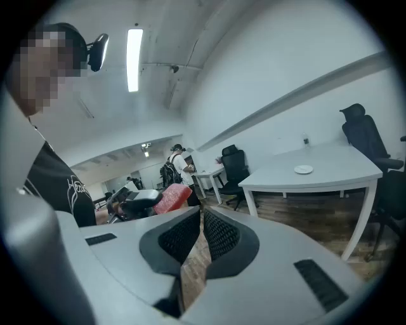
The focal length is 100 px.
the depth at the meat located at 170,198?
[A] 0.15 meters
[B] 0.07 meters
[A] 0.15 meters
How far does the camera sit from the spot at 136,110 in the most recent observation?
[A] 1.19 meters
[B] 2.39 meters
[B] 2.39 meters
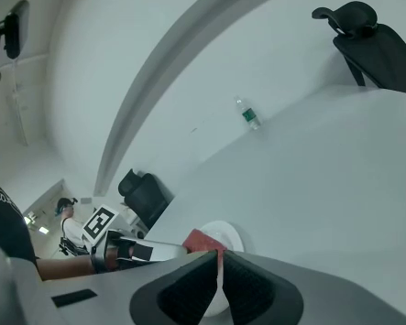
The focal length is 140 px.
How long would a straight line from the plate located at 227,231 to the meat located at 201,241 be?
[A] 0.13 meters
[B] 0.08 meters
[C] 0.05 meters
[C] 0.05 meters
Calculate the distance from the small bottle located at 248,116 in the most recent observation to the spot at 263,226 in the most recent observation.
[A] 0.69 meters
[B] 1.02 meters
[A] 0.69 meters
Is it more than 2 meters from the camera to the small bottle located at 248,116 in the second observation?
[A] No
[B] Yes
[A] No
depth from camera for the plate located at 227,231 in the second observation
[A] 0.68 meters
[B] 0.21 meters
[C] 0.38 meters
[B] 0.21 meters
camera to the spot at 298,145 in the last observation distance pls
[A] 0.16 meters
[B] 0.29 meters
[B] 0.29 meters
